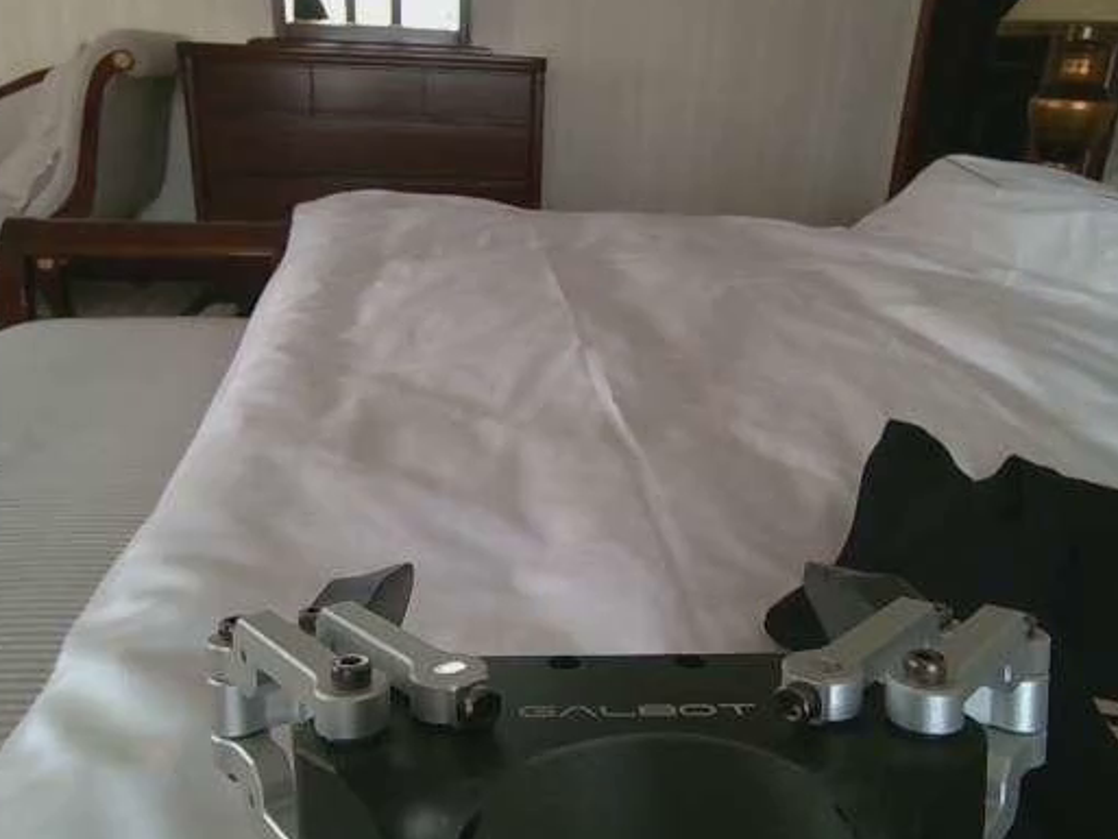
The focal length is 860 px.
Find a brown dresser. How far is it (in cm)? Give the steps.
Position in the image: (290, 123)
Edges: (188, 130), (541, 130)
Span in the image = 541 - 188 = 353 px
Actual span ≈ 113.3 cm
Distance from the camera = focal length · actual span / span in the image = 860 · 113.3 / 353 = 276.0 cm
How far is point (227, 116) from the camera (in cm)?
271.2
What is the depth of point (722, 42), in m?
3.343
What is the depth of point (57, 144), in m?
2.500
